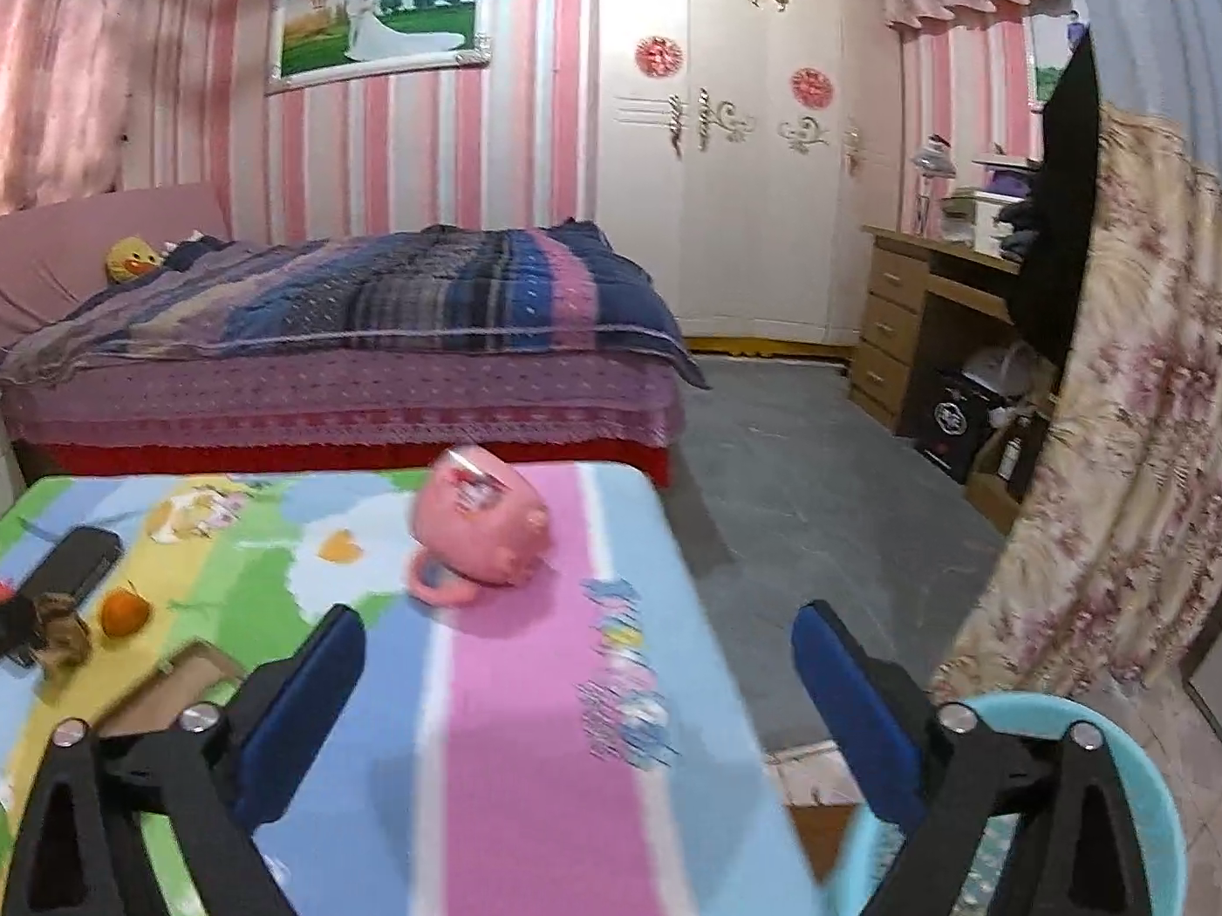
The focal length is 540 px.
the big white wardrobe @ (740,181) to the pink mug @ (479,521) straight line: 237.1 centimetres
the pink mug @ (479,521) real width: 8.8 centimetres
farther target (the pink mug @ (479,521), the big white wardrobe @ (740,181)): the big white wardrobe
